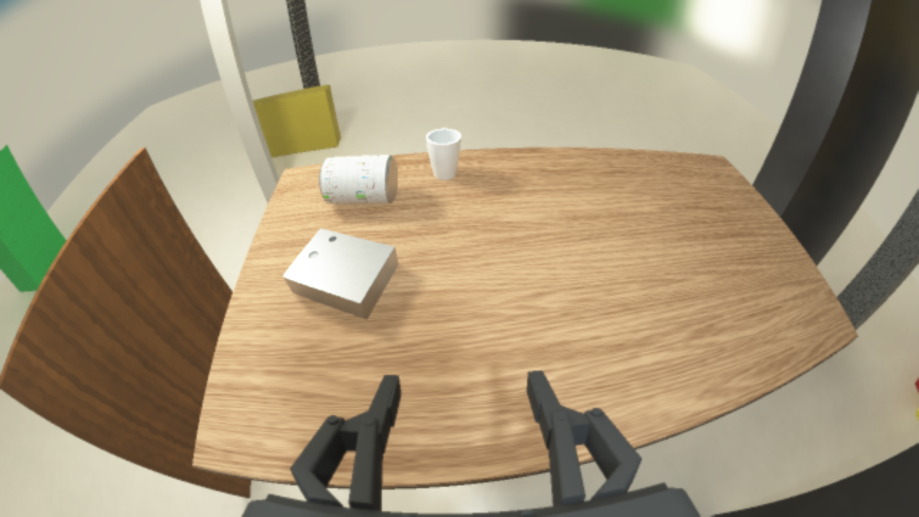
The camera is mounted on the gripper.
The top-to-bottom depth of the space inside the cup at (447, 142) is 3 in.
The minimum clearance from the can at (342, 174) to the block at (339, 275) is 3 in.
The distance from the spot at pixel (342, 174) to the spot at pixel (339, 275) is 7 in.
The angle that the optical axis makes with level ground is 48 deg.
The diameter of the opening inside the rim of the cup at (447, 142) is 2 in.
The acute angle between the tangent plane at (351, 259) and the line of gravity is 90 deg.
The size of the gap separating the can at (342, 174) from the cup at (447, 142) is 2 in.
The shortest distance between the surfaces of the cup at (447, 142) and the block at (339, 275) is 7 in.
